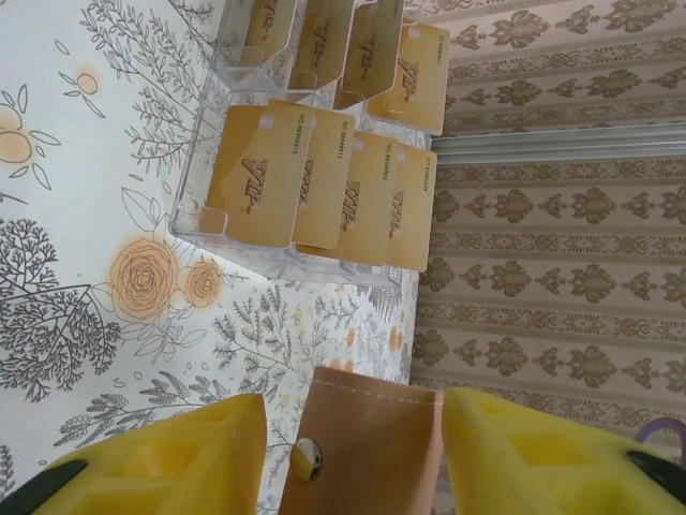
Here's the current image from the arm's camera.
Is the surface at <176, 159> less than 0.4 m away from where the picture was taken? yes
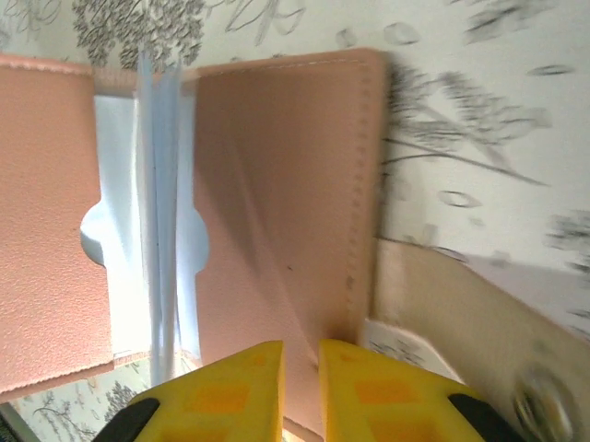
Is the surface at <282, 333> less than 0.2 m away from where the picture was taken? yes
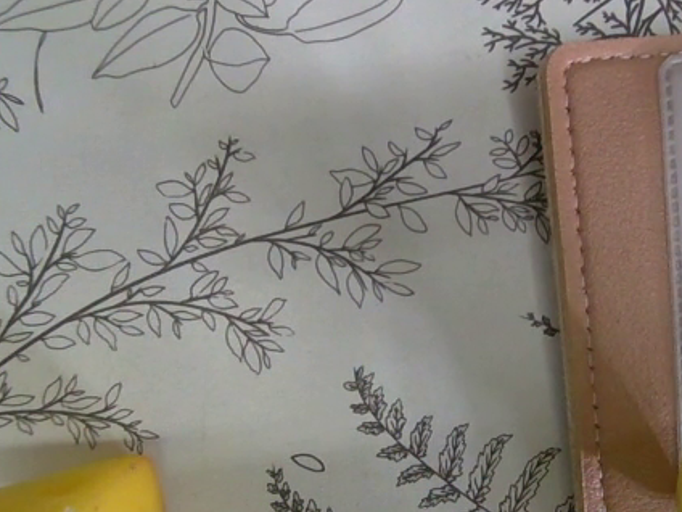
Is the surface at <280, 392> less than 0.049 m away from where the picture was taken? no
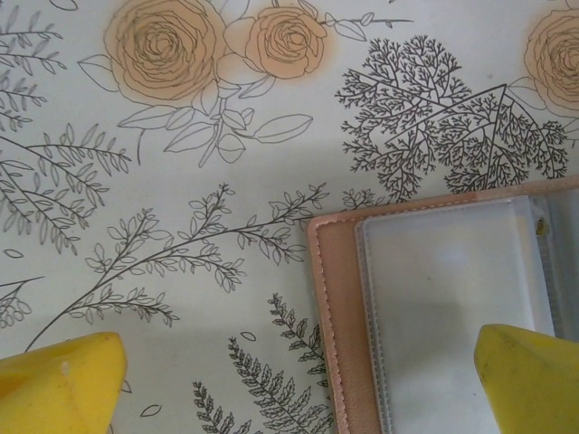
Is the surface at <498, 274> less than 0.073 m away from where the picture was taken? no
